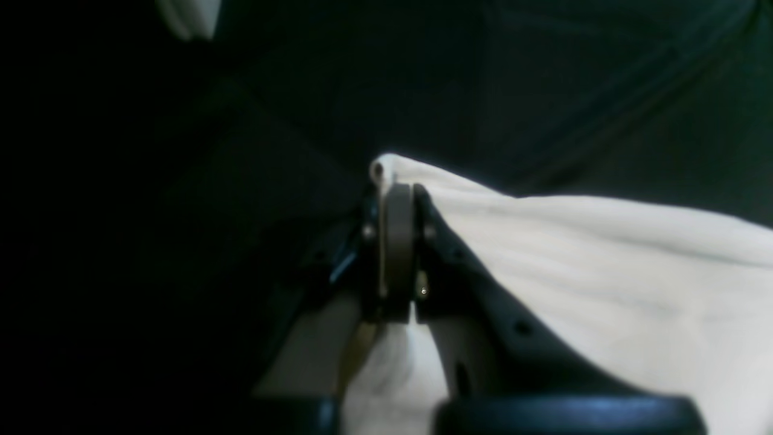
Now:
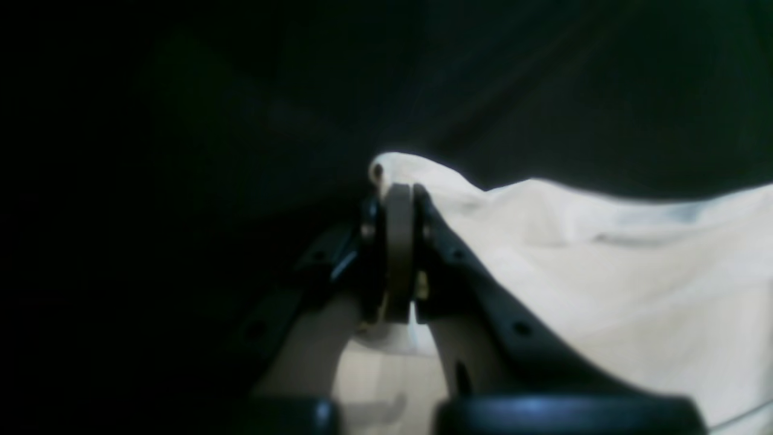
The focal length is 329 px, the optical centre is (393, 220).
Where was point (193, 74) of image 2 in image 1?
[243, 109]
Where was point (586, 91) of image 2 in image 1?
[626, 183]
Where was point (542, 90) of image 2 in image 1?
[587, 177]
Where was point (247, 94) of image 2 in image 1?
[299, 139]
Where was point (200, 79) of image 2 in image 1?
[251, 116]
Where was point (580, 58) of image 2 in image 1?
[625, 150]
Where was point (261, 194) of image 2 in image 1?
[301, 248]
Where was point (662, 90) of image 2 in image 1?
[692, 191]
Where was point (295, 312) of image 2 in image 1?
on the gripper
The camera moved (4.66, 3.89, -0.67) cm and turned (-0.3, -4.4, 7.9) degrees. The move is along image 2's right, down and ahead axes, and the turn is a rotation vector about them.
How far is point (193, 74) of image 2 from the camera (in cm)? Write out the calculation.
Same point in image 1: (243, 109)
Lens distortion: small
Without the rotation = (243, 109) rotated by (0.3, 4.4, -7.9) degrees = (259, 130)
Disparity in x = 259 - 193 = 66 px
Pixels from centre = 259 - 393 = -134 px
Depth = (focal length * move right - pixels from centre * move ahead) / disparity = (329 * 4.66 - (-134) * (-0.67)) / 66 = (1533.14 - 89.78) / 66 = 1443.36 / 66 = 21.9 cm
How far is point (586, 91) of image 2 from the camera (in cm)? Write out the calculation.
Same point in image 1: (626, 183)
Lens distortion: small
Without the rotation = (626, 183) rotated by (0.3, 4.4, -7.9) degrees = (658, 144)
Disparity in x = 658 - 586 = 72 px
Pixels from centre = 658 - 393 = 265 px
Depth = (focal length * move right - pixels from centre * move ahead) / disparity = (329 * 4.66 - 265 * (-0.67)) / 72 = (1533.14 - (-177.55)) / 72 = 1710.69 / 72 = 23.8 cm
